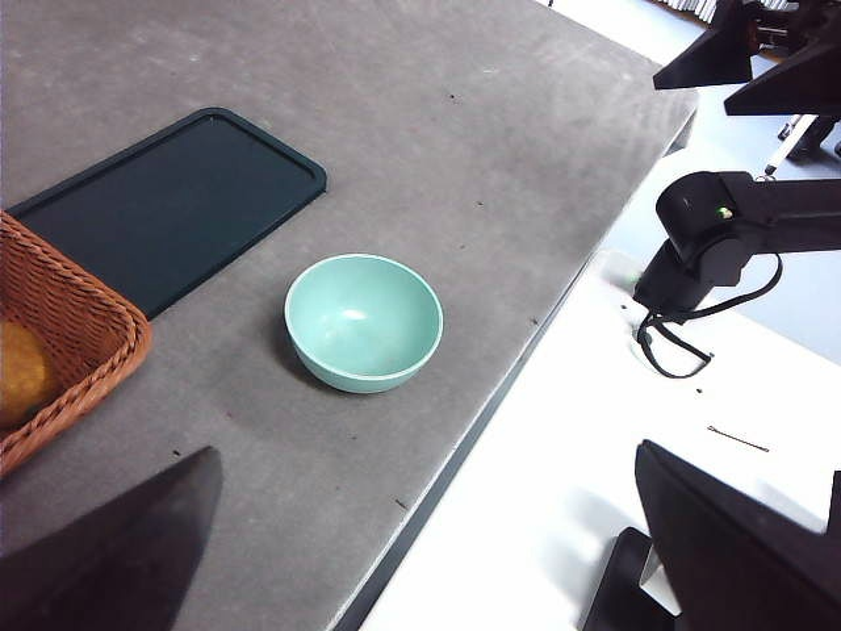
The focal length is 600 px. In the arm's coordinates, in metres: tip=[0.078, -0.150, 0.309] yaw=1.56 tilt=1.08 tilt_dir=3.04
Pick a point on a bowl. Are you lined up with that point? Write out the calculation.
Bowl: at (364, 320)
Going straight down, the gripper lands: below the image
Error right in the image ≈ -0.012 m
Error up in the image ≈ 0.276 m
Image right, in the arm's axes = (cos(yaw), sin(yaw)) = (cos(1.56), sin(1.56)) = (0.011, 1.000)
Image up, in the arm's axes = (-sin(yaw), cos(yaw)) = (-1.000, 0.011)
Move = error right × image right + error up × image up = -0.012 × (0.011, 1.000) + 0.276 × (-1.000, 0.011) = (-0.276, -0.009) m
Goal = tip + move = (0.078, -0.150) + (-0.276, -0.009) = (-0.198, -0.159) m
Length of the move = √((-0.276)² + (-0.009)²) = 0.276 m
Lined up (within 0.02 m)? 0.276 ≥ 0.02, so no
